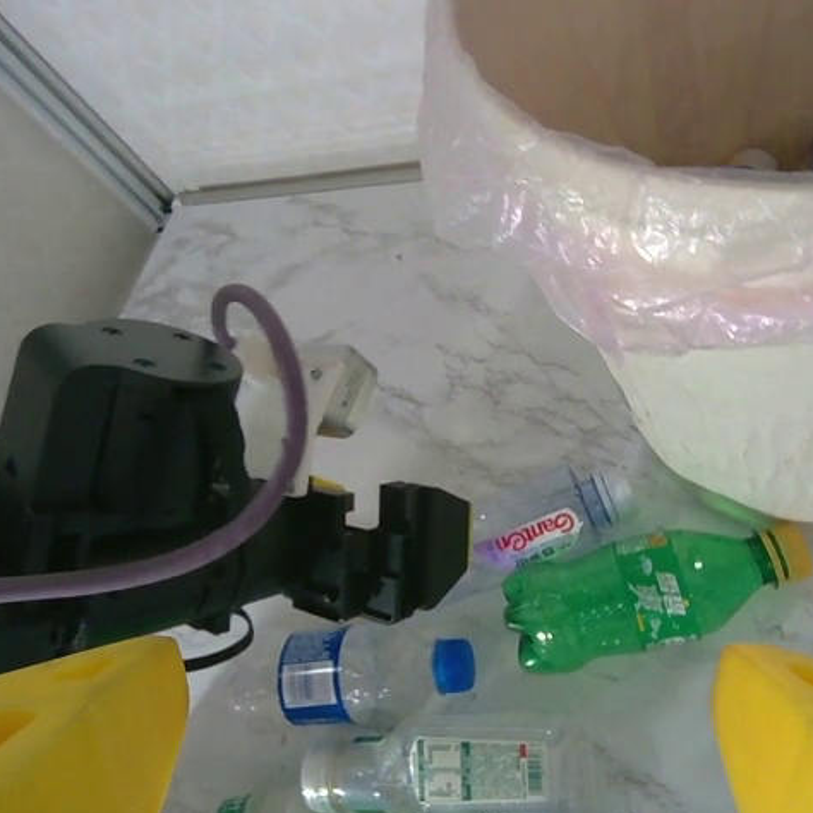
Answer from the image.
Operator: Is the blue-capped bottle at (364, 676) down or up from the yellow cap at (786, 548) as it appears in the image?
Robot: Down
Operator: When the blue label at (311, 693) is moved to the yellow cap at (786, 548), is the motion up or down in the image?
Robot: Up
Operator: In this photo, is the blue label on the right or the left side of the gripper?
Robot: Left
